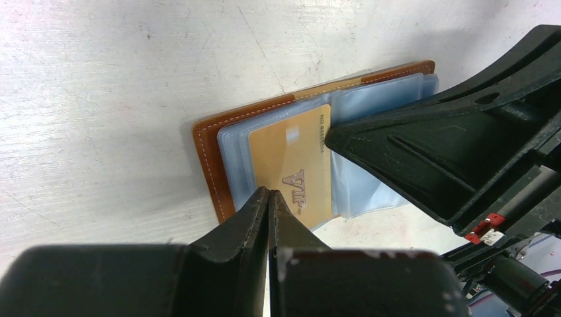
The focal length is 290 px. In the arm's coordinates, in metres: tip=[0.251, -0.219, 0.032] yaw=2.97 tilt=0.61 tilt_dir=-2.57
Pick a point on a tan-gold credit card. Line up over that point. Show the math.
Tan-gold credit card: at (291, 158)
Going straight down, the gripper lands at: (258, 181)
Offset right in the picture ≈ 0.022 m
Offset up in the picture ≈ 0.010 m
Picture right, in the arm's axes = (cos(yaw), sin(yaw)) = (cos(2.97), sin(2.97)) = (-0.985, 0.171)
Picture up, in the arm's axes = (-sin(yaw), cos(yaw)) = (-0.171, -0.985)
Move = offset right × picture right + offset up × picture up = 0.022 × (-0.985, 0.171) + 0.010 × (-0.171, -0.985) = (-0.023, -0.006) m
New position = tip + move = (0.251, -0.219) + (-0.023, -0.006) = (0.228, -0.225) m
Distance to move = √((-0.023)² + (-0.006)²) = 0.024 m
Lined up already (within 0.02 m)? 0.024 ≥ 0.02, so no
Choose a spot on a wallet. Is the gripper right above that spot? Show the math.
Wallet: at (207, 127)
Going straight down, the gripper lands at: (258, 181)
Offset right in the picture ≈ -0.023 m
Offset up in the picture ≈ 0.034 m
Picture right, in the arm's axes = (cos(yaw), sin(yaw)) = (cos(2.97), sin(2.97)) = (-0.985, 0.171)
Picture up, in the arm's axes = (-sin(yaw), cos(yaw)) = (-0.171, -0.985)
Move = offset right × picture right + offset up × picture up = -0.023 × (-0.985, 0.171) + 0.034 × (-0.171, -0.985) = (0.017, -0.037) m
New position = tip + move = (0.251, -0.219) + (0.017, -0.037) = (0.268, -0.256) m
Distance to move = √(0.017² + (-0.037)²) = 0.041 m
Lined up (within 0.02 m)? 0.041 ≥ 0.02, so no
